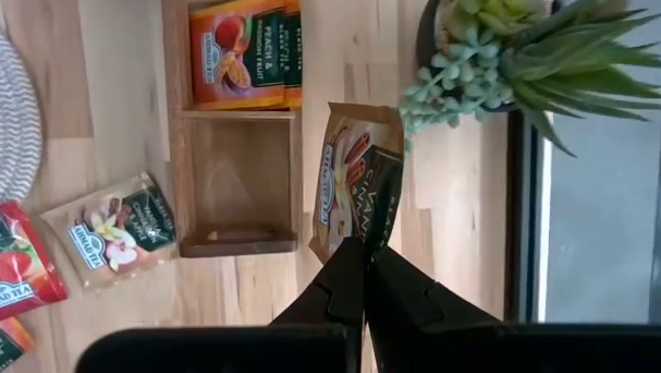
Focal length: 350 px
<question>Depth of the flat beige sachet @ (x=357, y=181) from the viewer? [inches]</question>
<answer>4.4 inches</answer>
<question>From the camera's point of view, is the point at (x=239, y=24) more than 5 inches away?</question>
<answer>Yes</answer>
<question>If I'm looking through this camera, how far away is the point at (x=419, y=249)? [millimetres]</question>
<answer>293 millimetres</answer>
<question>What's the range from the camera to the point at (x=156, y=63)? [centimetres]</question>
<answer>24.4 centimetres</answer>
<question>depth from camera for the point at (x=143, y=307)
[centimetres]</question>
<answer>25.9 centimetres</answer>
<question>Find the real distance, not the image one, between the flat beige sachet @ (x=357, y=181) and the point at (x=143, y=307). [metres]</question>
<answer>0.227 metres</answer>
